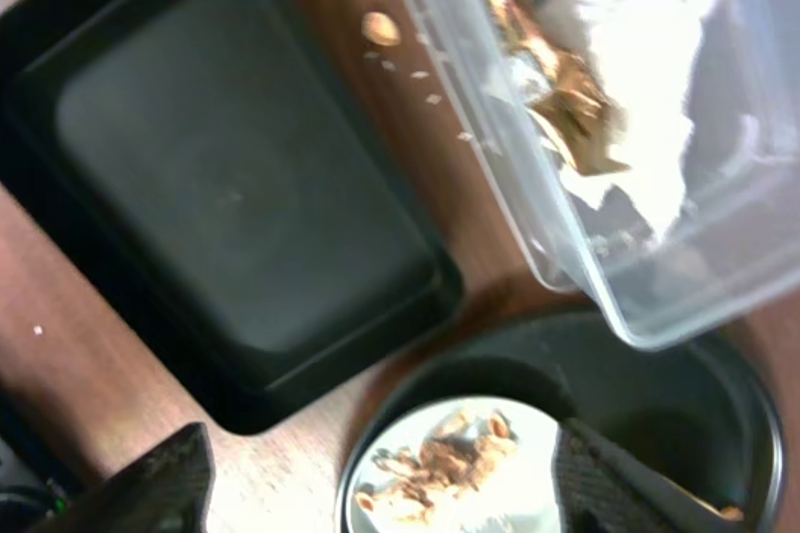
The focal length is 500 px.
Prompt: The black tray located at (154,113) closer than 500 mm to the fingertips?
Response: yep

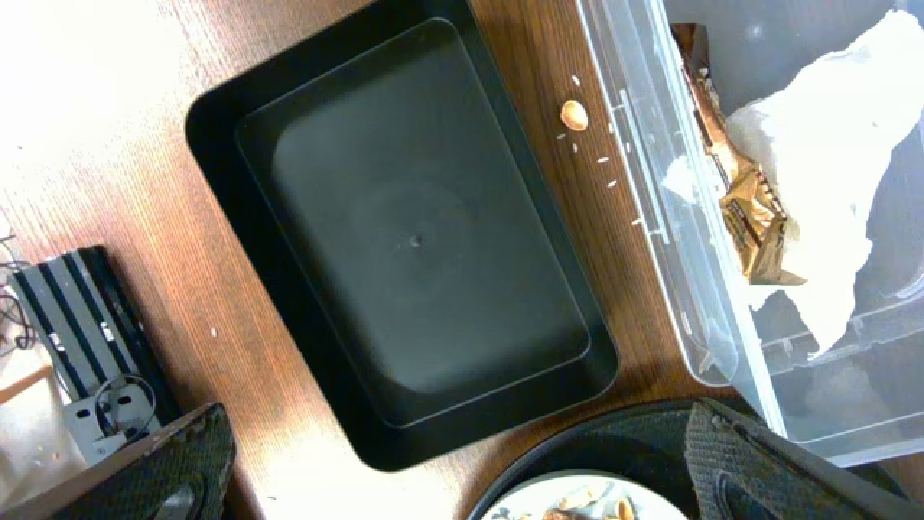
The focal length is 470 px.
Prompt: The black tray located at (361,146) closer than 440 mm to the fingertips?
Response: yep

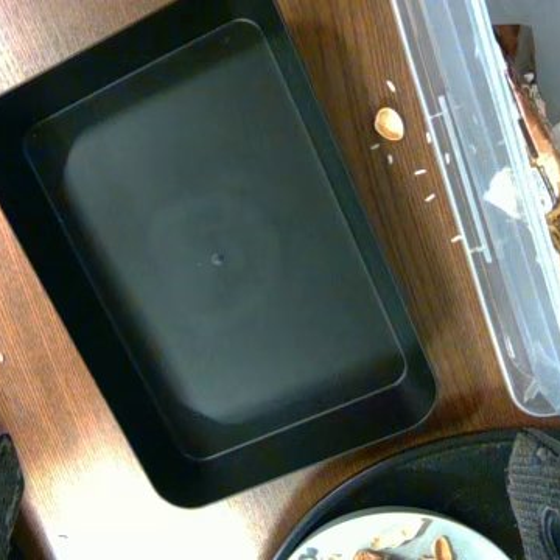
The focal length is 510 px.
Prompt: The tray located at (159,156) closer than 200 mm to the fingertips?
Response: nope

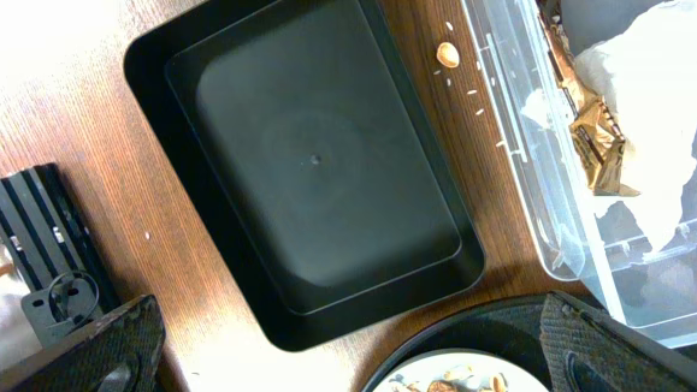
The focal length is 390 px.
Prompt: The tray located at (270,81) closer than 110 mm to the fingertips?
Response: nope

